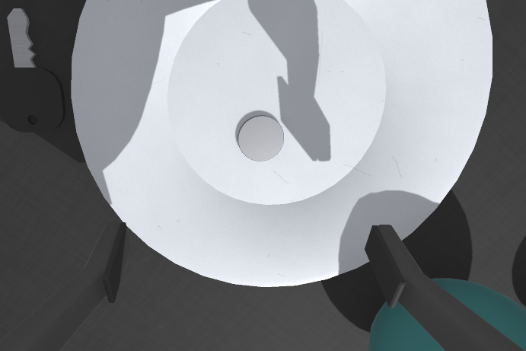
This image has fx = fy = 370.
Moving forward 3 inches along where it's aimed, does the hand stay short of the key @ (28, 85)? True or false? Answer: False
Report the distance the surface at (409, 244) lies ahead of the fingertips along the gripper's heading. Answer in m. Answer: 0.027 metres ahead.
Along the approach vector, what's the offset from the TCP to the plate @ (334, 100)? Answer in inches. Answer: About 1.7 inches, forward only.
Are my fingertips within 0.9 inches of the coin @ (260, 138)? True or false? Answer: False
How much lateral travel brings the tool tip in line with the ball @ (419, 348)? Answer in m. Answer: Looks like 0.063 metres right.
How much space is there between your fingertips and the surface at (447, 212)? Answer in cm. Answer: Looks like 10.0 centimetres.
